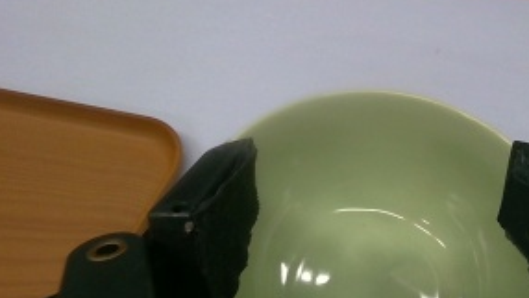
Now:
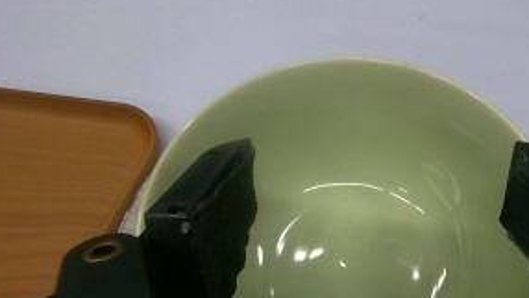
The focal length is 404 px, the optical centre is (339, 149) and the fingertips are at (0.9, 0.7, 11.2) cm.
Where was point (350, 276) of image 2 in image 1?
out of view
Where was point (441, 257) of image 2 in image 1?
[457, 287]
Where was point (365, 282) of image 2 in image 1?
out of view
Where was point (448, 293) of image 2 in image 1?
out of view
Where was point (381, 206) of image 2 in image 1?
[399, 233]
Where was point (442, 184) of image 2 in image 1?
[463, 214]
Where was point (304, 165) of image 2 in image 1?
[324, 189]
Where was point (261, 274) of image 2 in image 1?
[283, 293]
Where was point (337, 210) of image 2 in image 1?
[356, 234]
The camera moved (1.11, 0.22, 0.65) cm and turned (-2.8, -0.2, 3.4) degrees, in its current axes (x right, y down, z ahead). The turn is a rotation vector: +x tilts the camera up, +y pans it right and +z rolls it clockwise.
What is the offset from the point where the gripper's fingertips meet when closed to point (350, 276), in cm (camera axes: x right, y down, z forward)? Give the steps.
Match in image 1: out of view, so can't triangulate
Depth: about 16.8 cm
Right of the camera = (x - centre x) * depth / focal length = (350 - 339) * 16.8 / 404 = 0.5 cm
Down from the camera = (y - centre y) * depth / focal length = (276 - 149) * 16.8 / 404 = 5.3 cm
From the fingertips = (right, down, depth) - fingertips = (0.5, 5.3, 16.8) - (0.9, 0.7, 11.2) = (-0.4, 4.6, 5.6) cm
Is that point where the fingertips would close? no
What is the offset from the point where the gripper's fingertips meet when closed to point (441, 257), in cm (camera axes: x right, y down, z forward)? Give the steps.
Match in image 1: (457, 287)
Lens distortion: small
Corrected for the turn = (457, 287) rotated by (2.8, 0.2, -3.4) degrees = (464, 258)
Parallax in x = 464 - 441 = 23 px
Pixels from centre = 464 - 339 = 125 px
Depth = (focal length * move right - pixels from centre * move ahead) / parallax = (404 * 1.11 - 125 * 0.65) / 23 = (448.44 - 81.25) / 23 = 367.19 / 23 = 16.0 cm
Right of the camera = (x - centre x) * depth / focal length = (441 - 339) * 16.0 / 404 = 4.0 cm
Down from the camera = (y - centre y) * depth / focal length = (257 - 149) * 16.0 / 404 = 4.3 cm
From the fingertips = (right, down, depth) - fingertips = (4.0, 4.3, 16.0) - (0.9, 0.7, 11.2) = (3.1, 3.6, 4.8) cm
Is that point where the fingertips would close? no
